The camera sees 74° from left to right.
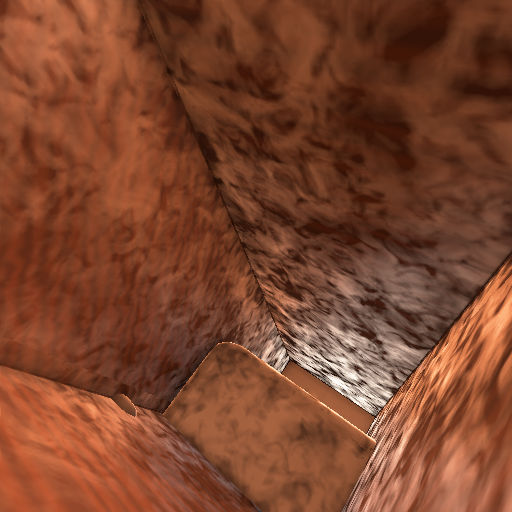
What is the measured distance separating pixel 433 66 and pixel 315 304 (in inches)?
16.50

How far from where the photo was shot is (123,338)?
16.25 inches

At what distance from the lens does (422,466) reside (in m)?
0.164

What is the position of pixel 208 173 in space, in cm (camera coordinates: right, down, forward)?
(-5.6, -9.8, 40.6)

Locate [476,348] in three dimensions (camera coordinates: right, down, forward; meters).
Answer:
(0.120, 0.050, 0.186)

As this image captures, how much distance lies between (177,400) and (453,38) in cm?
58.3

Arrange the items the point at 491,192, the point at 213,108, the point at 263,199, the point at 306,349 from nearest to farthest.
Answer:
1. the point at 491,192
2. the point at 213,108
3. the point at 263,199
4. the point at 306,349

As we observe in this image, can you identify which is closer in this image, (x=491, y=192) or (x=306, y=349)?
(x=491, y=192)

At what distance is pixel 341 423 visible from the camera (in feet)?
1.700

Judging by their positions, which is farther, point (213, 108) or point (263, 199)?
point (263, 199)

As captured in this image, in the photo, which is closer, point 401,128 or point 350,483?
point 401,128

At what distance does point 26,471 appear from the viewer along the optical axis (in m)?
0.194

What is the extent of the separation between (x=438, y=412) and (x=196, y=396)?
1.464 feet

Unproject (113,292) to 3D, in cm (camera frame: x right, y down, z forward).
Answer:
(-15.3, 3.9, 36.7)

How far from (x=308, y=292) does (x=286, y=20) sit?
387 millimetres

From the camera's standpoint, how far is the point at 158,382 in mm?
523

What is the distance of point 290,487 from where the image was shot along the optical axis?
1.560 feet

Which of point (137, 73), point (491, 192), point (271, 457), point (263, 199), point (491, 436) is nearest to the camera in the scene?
point (491, 436)

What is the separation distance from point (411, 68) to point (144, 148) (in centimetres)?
23.3

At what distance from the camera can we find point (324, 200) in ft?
1.024

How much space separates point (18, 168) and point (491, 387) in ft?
0.990

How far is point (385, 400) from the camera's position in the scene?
0.765 m

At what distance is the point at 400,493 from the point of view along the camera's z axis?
179mm
